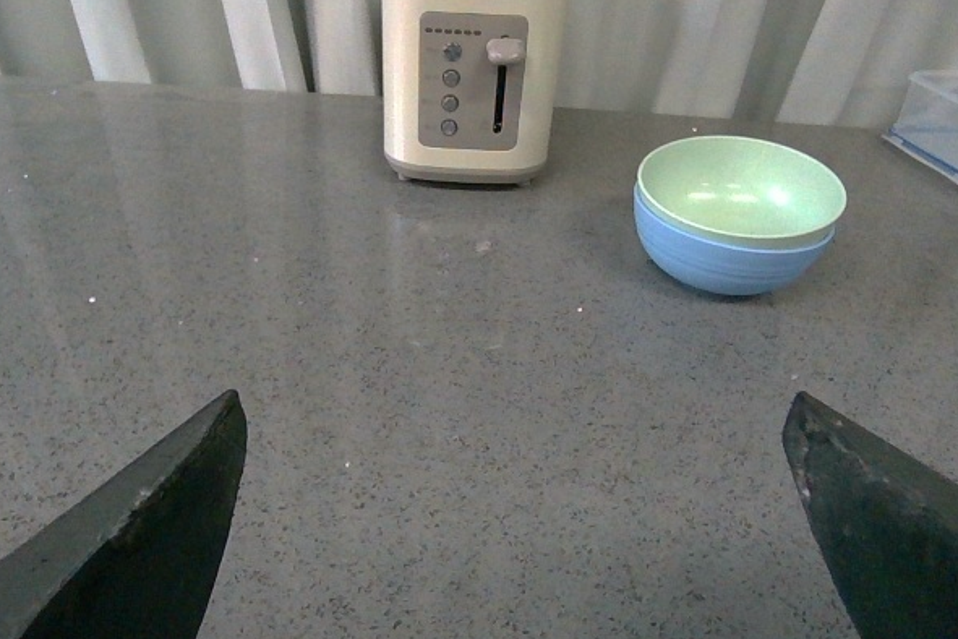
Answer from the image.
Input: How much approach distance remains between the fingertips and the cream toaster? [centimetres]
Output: Only counting the approach direction, the cream toaster is forward of the fingertip plane by 44.8 cm.
